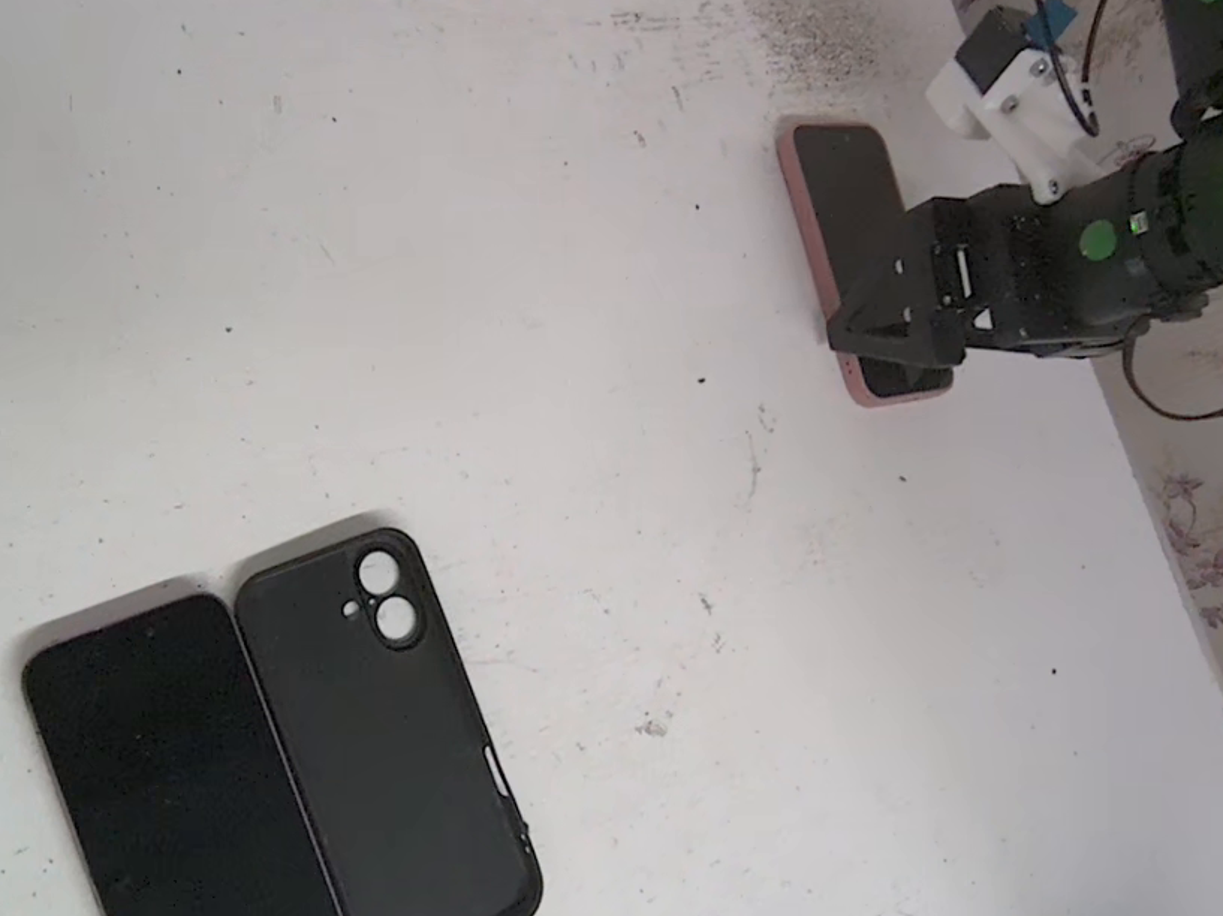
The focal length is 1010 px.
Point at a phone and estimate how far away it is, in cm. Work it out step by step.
Pixel: (147, 707)
Opposite edges: (95, 886), (301, 813)
Apparent size = √((301 - 95)² + (886 - 813)²) = 219 px
Real size ≈ 6.9 cm
Distance from the camera = focal length · real size / apparent size = 1010 · 6.9 / 219 = 31.8 cm
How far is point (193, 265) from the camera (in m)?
0.39
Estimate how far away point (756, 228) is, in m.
0.53
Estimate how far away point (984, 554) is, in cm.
54.7
